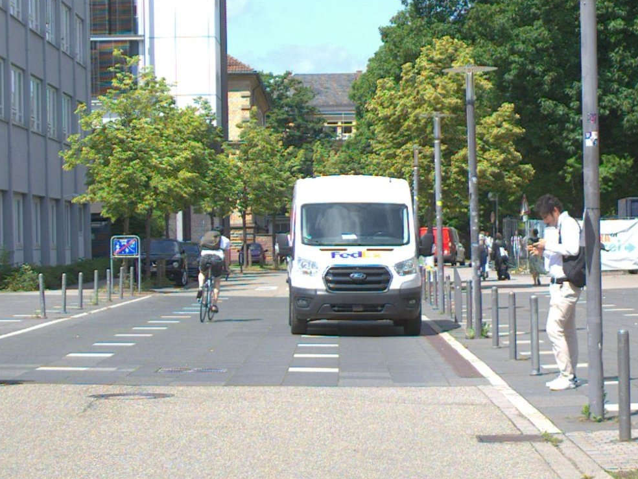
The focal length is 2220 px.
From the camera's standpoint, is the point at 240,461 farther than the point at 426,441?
No

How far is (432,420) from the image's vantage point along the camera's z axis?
17414mm

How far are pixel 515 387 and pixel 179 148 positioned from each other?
135 feet

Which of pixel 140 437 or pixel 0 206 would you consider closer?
pixel 140 437

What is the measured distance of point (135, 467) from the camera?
1405 cm

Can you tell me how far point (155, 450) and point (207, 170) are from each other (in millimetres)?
54682

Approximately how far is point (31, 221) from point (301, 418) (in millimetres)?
56404

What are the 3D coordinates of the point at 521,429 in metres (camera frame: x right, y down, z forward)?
(1.51, 1.41, 16.62)

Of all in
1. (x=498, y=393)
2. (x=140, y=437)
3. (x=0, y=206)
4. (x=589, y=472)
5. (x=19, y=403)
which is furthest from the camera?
(x=0, y=206)

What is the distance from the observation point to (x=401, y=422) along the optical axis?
56.8 feet

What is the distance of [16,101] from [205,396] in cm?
5268

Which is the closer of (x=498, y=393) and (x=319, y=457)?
(x=319, y=457)

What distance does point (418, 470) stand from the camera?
1408 centimetres

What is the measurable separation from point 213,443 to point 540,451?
7.49 feet

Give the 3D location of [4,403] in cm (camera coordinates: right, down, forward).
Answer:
(-268, 139, 1892)

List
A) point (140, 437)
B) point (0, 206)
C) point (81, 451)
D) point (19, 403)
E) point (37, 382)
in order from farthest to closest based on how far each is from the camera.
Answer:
point (0, 206) > point (37, 382) > point (19, 403) > point (140, 437) > point (81, 451)

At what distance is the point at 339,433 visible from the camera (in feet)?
53.8

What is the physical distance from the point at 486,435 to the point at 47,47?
6281cm

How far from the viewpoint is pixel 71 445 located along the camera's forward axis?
1543cm

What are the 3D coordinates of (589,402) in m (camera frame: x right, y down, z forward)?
(2.31, 1.39, 19.02)

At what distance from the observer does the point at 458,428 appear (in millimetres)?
16964

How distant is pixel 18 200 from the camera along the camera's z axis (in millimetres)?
72191

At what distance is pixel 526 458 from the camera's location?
581 inches
